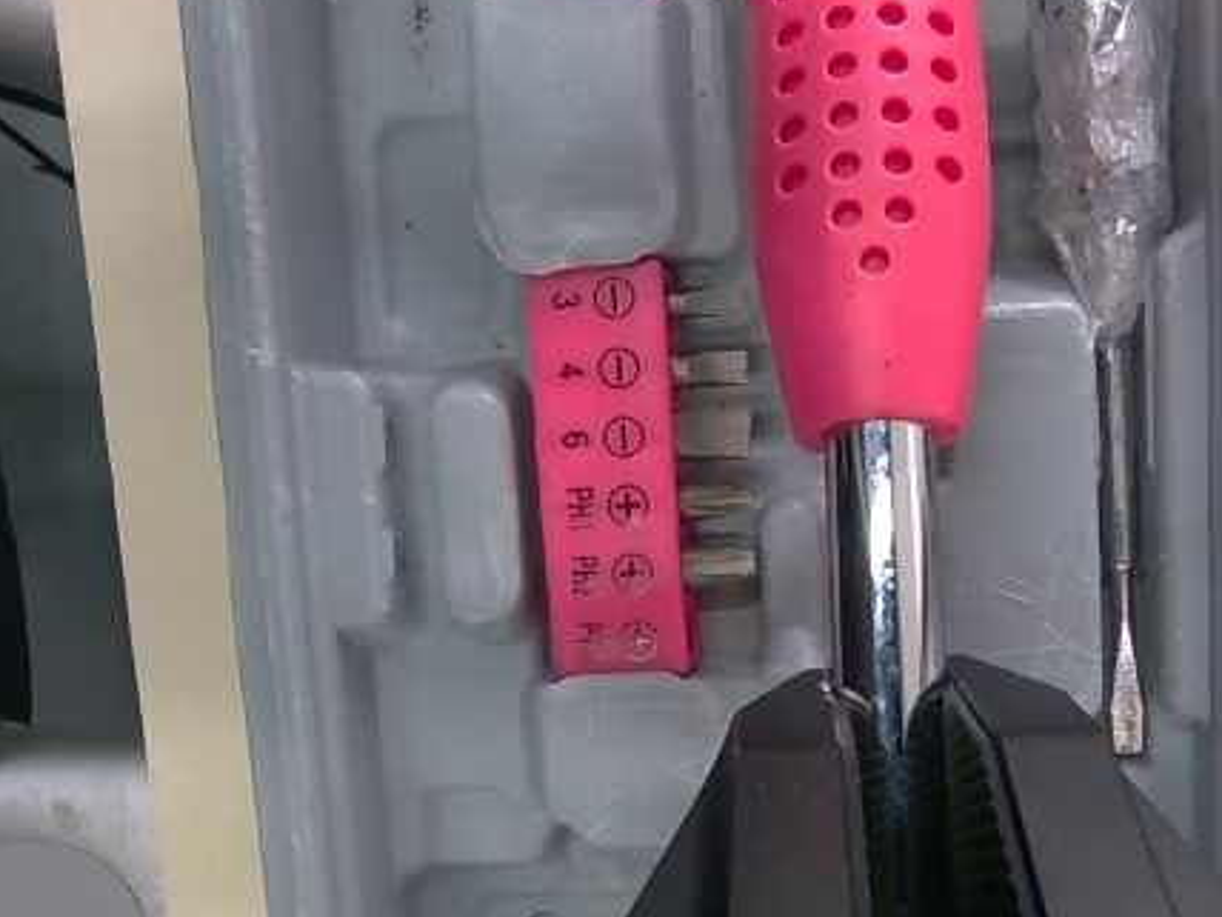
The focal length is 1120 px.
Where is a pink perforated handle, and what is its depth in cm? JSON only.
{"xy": [869, 78], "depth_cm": 9.7}
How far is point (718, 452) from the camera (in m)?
0.132
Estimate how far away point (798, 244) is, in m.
0.097
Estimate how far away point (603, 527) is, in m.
0.131
